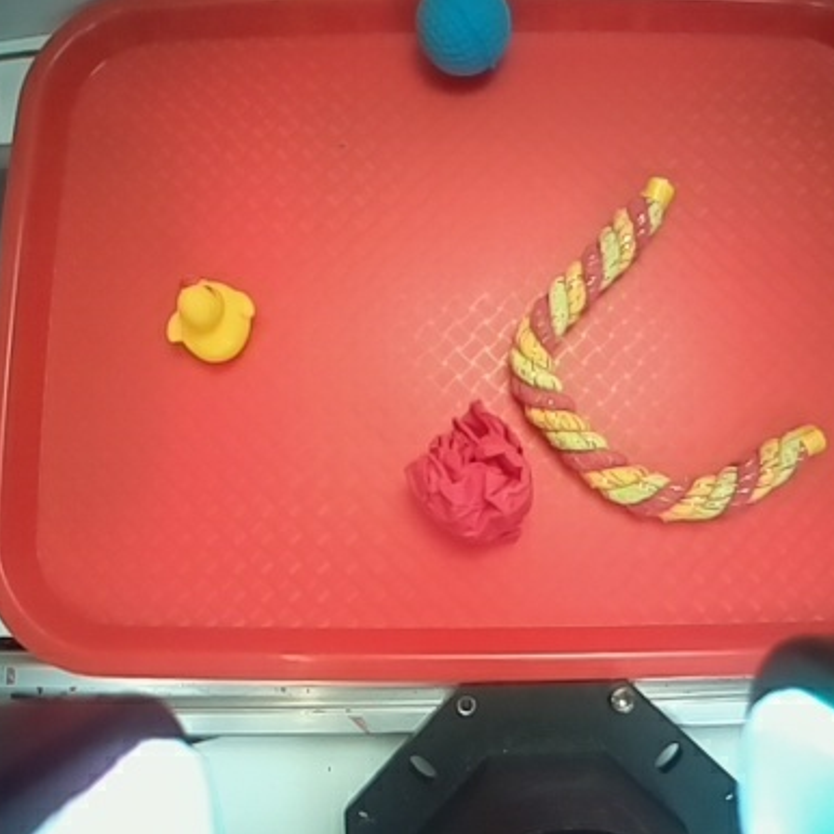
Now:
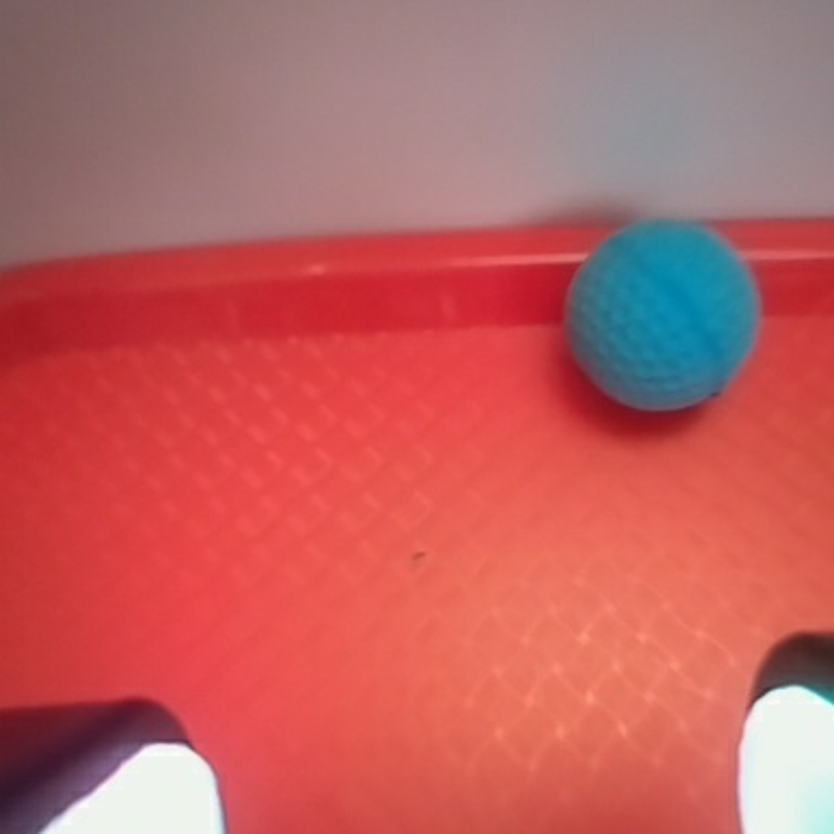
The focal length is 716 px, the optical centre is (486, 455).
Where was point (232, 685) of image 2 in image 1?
[252, 209]
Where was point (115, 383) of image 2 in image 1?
[176, 62]
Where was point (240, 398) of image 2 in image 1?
[247, 70]
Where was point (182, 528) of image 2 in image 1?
[221, 137]
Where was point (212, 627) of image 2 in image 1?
[241, 184]
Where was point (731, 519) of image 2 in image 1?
[503, 136]
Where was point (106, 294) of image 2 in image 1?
[170, 9]
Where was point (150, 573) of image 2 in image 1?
[207, 159]
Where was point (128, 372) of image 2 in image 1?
[183, 56]
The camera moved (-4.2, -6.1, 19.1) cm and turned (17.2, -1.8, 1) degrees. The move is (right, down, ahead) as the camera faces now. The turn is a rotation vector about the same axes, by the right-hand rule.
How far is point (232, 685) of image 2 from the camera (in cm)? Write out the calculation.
In image 1: (252, 209)
Lens distortion: small
Without the rotation = (252, 209) rotated by (-17.2, 1.8, -1) degrees = (286, 438)
Disparity in y = 438 - 685 = -247 px
Pixels from centre = 438 - 455 = -17 px
Depth = (focal length * move down - pixels from centre * move ahead) / disparity = (716 * (-6.1) - (-17) * 19.1) / (-247) = (-4367.6 - (-324.7)) / (-247) = -4042.9 / (-247) = 16.4 cm
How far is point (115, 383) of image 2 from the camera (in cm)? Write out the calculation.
In image 1: (176, 62)
Lens distortion: too large to triangulate
Estimated depth ~ 18.9 cm
